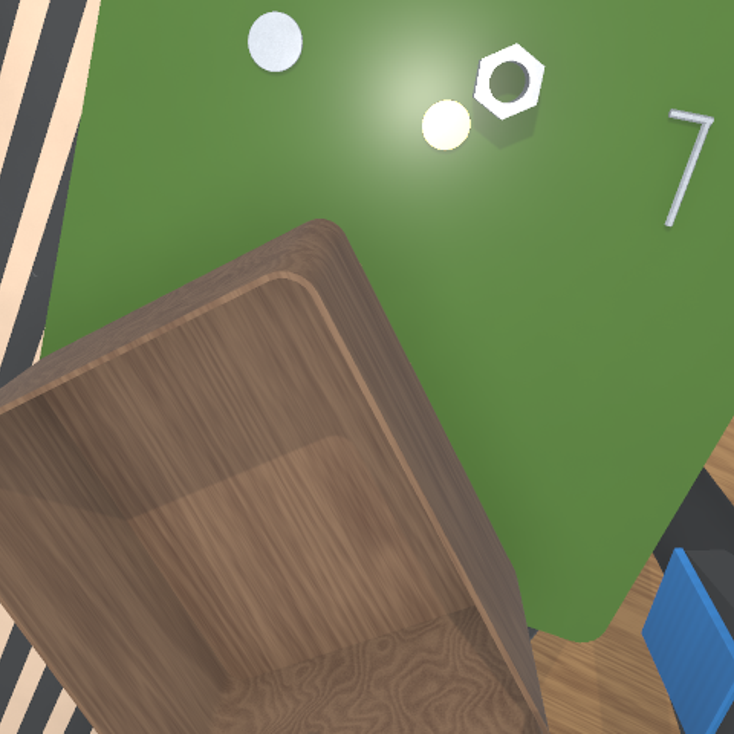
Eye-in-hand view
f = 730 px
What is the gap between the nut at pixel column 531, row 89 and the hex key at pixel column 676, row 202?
~2.2 in
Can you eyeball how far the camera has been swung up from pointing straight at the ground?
~21°
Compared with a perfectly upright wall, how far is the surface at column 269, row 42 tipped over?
~90°
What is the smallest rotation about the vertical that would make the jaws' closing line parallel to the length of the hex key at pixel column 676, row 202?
~78°
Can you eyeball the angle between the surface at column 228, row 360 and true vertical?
~90°
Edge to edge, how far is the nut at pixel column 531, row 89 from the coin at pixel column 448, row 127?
~0.2 in
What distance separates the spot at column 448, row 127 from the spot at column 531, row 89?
~1.5 in
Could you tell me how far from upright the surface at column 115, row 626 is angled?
~0°
